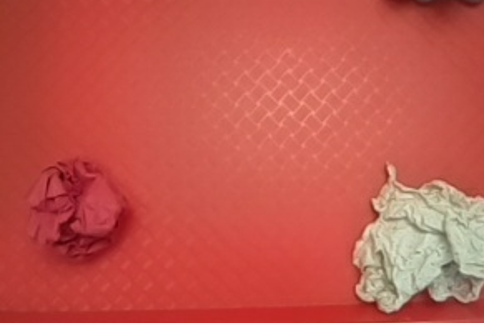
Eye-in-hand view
Working leftmost-first in the camera view, which should be grasped before the other, the red cloth wad located at (75, 205) or the white paper wad located at (433, 240)?
Answer:
the red cloth wad
If the two vertical halves of the frame changed places, would the red cloth wad located at (75, 205) be found to the left of the centre line?
Answer:
no
